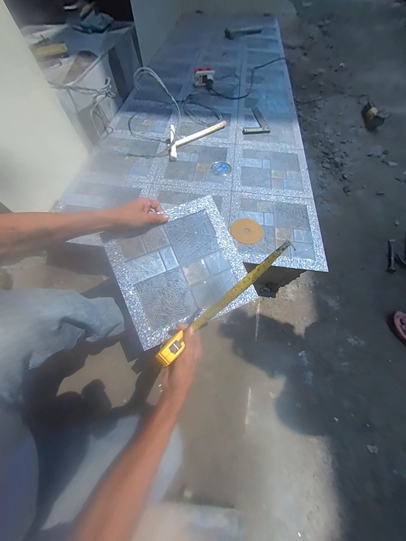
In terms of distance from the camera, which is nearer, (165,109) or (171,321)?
(171,321)

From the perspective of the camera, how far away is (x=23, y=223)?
0.319 m

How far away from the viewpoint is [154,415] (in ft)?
1.067

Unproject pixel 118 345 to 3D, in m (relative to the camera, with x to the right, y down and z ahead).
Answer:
(-0.292, 0.258, 0.645)

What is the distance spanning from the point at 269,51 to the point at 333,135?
810 millimetres

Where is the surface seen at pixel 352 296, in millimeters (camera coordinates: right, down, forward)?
(578, 103, 721)

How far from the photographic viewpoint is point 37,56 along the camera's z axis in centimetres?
75.4

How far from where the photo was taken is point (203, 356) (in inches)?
24.67

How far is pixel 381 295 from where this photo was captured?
2.353 ft

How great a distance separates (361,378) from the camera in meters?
0.600

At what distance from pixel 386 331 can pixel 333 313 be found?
0.176 metres

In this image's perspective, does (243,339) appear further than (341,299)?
No

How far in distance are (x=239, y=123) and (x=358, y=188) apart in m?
0.717

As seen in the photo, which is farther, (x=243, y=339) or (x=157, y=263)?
(x=243, y=339)

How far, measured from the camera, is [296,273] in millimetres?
628

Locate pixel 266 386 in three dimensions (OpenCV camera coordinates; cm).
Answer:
(19.9, 36.3, 58.1)

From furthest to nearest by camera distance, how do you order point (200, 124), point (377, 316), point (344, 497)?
point (200, 124)
point (377, 316)
point (344, 497)

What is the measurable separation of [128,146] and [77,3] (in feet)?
4.473

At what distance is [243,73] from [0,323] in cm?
162.5

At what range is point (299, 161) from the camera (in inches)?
30.19

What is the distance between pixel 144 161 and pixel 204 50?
4.804ft

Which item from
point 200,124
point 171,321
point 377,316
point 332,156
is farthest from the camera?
point 332,156

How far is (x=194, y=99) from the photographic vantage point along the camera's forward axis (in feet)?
3.290
